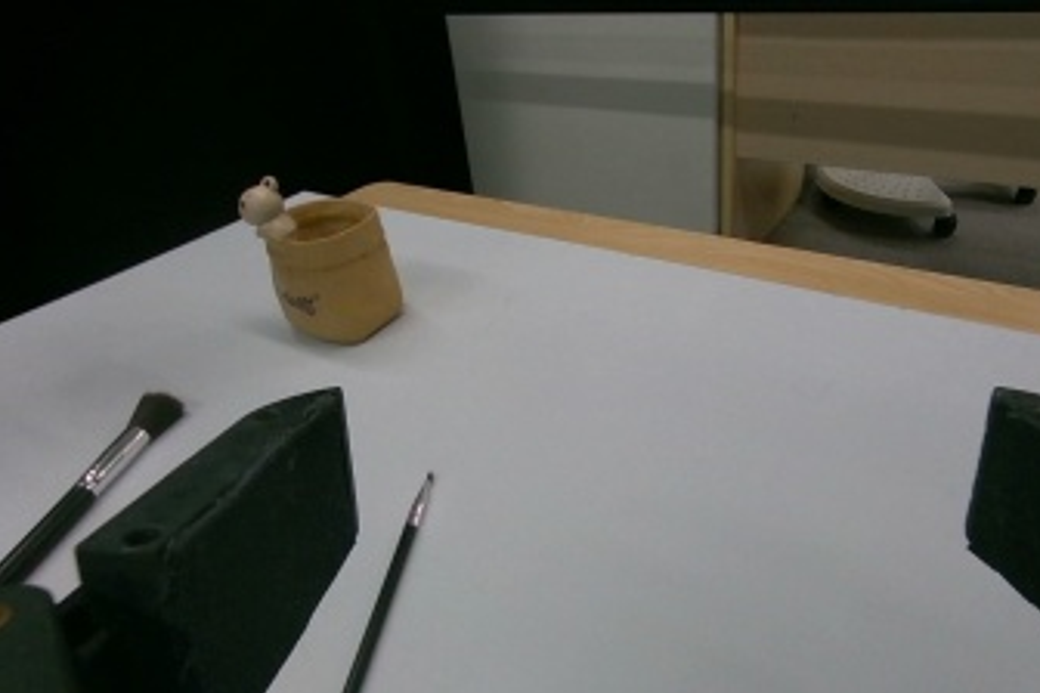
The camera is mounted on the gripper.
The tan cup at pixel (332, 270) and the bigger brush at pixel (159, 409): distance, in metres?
0.127 m.
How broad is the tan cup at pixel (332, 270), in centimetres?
7.5 cm.
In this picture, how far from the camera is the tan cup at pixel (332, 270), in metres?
0.420 m.
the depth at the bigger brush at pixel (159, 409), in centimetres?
38.9 cm.
